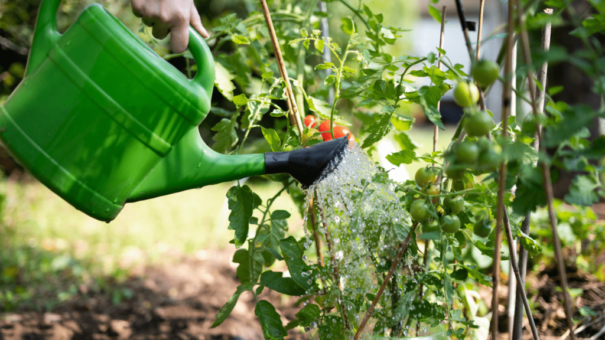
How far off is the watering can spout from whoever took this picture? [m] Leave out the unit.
0.671

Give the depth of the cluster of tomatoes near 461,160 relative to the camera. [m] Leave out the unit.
0.488

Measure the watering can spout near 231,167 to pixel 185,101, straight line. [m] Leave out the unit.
0.108

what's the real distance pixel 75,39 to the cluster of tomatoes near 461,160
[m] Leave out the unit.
0.481

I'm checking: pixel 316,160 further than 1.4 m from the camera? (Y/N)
N

